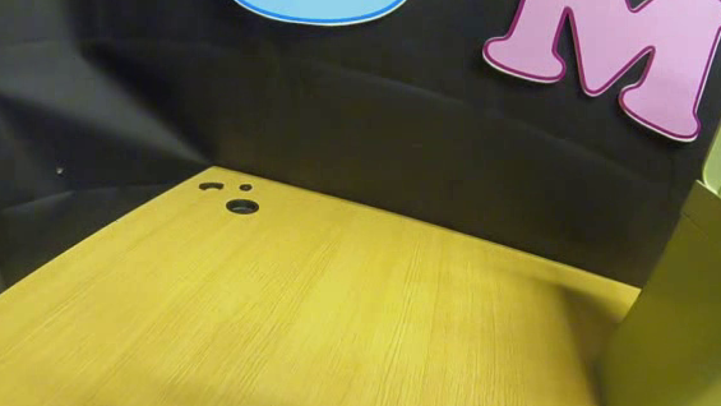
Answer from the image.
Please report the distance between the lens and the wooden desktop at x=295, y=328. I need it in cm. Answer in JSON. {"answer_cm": 40.9}
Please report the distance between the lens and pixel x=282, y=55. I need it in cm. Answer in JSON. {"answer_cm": 58.1}
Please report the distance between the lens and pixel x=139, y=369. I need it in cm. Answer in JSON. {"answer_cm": 30.2}
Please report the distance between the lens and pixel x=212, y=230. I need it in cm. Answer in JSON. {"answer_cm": 56.9}
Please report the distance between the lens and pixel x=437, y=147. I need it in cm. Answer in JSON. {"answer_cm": 61.6}
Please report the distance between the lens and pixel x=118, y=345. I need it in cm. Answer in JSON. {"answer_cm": 32.1}
